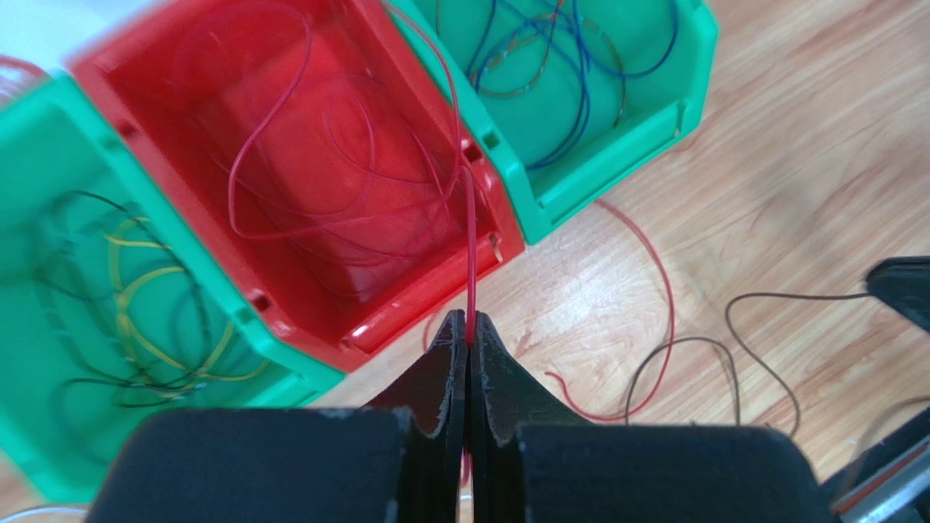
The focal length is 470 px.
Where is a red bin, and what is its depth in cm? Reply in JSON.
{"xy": [340, 249], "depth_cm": 27.9}
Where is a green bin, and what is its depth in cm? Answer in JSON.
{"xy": [75, 318], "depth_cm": 25.6}
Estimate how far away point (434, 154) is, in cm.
26.4
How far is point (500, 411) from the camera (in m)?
0.07
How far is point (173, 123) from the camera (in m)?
0.23
